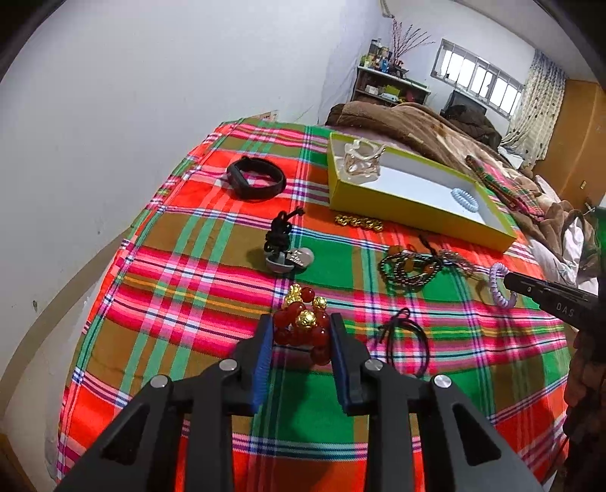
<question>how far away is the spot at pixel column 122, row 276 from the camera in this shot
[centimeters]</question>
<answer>13.8 cm</answer>
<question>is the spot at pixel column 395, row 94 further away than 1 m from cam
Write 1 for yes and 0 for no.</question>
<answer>1</answer>
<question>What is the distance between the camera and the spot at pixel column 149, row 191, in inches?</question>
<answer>28.2 in</answer>
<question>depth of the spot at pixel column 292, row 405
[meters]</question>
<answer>0.109 m</answer>
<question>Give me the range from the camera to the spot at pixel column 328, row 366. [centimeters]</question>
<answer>12.7 cm</answer>
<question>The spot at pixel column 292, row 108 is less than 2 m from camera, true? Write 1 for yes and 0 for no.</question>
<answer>1</answer>
